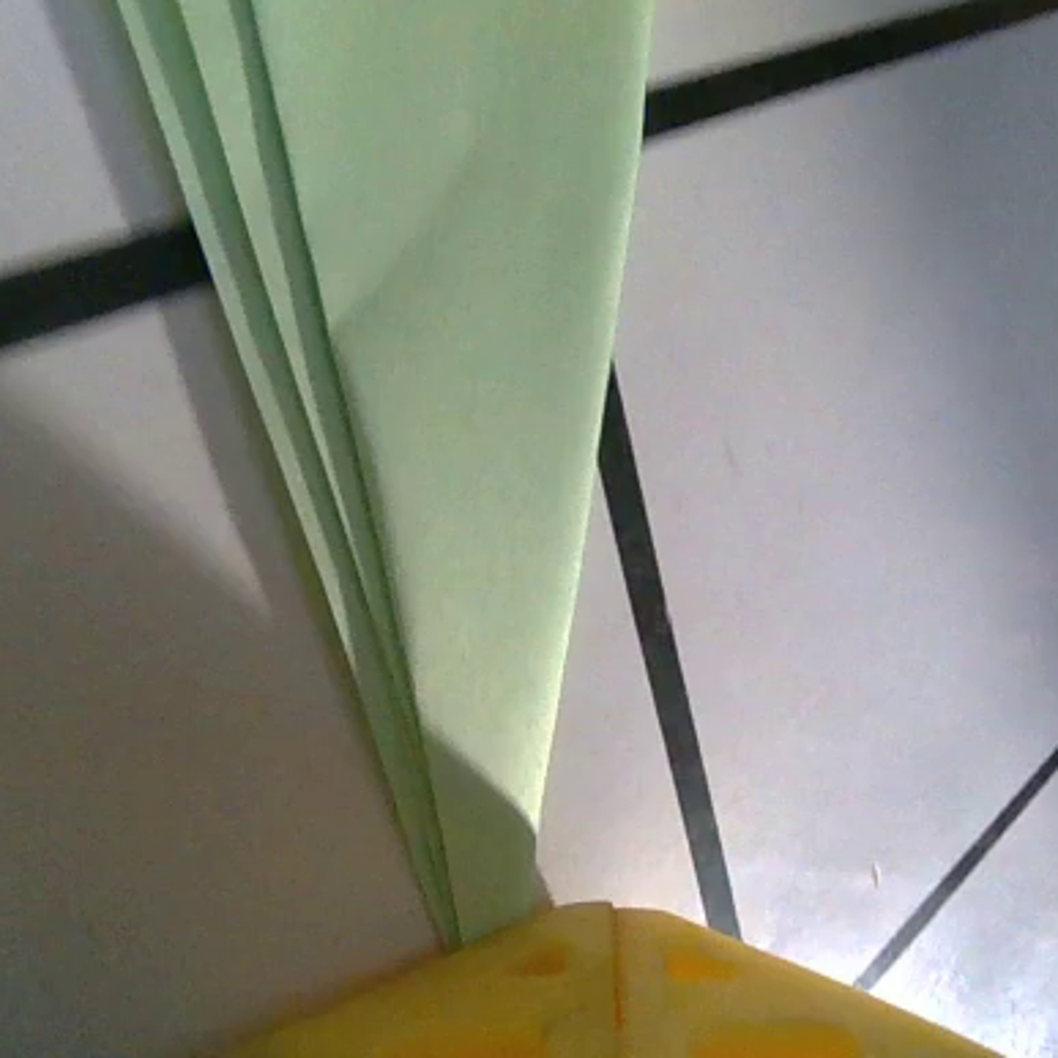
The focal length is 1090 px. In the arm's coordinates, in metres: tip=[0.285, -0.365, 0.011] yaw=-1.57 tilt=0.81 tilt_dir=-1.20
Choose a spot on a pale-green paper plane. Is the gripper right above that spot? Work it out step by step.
Pale-green paper plane: pixel (482, 239)
Where the gripper would land: (585, 956)
Error right in the picture ≈ -0.011 m
Error up in the picture ≈ 0.059 m
Picture right, in the arm's axes = (cos(yaw), sin(yaw)) = (cos(-1.57), sin(-1.57)) = (0.001, -1.000)
Picture up, in the arm's axes = (-sin(yaw), cos(yaw)) = (1.000, 0.001)
Move = error right * picture right + error up * picture up = -0.011 * (0.001, -1.000) + 0.059 * (1.000, 0.001) = (0.059, 0.011) m
New position = tip + move = (0.285, -0.365) + (0.059, 0.011) = (0.344, -0.354) m
Distance to move = sqrt(0.059^2 + 0.011^2) = 0.060 m
Lined up (within 0.02 m)? 0.060 >= 0.02, so no
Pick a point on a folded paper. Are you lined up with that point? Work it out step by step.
Folded paper: pixel (455, 321)
Where the gripper would land: (585, 956)
Error right in the picture ≈ -0.014 m
Error up in the picture ≈ 0.054 m
Picture right, in the arm's axes = (cos(yaw), sin(yaw)) = (cos(-1.57), sin(-1.57)) = (0.001, -1.000)
Picture up, in the arm's axes = (-sin(yaw), cos(yaw)) = (1.000, 0.001)
Move = error right * picture right + error up * picture up = -0.014 * (0.001, -1.000) + 0.054 * (1.000, 0.001) = (0.054, 0.014) m
New position = tip + move = (0.285, -0.365) + (0.054, 0.014) = (0.339, -0.351) m
Distance to move = sqrt(0.054^2 + 0.014^2) = 0.056 m
Lined up (within 0.02 m)? 0.056 >= 0.02, so no
